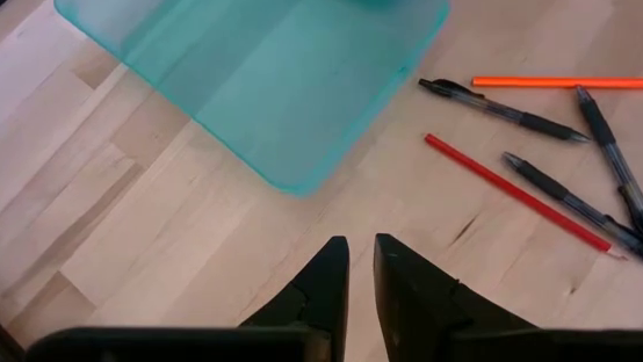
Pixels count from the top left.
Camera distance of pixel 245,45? approx. 35 cm
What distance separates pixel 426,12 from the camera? approx. 34 cm
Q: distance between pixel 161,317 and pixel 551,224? approx. 32 cm
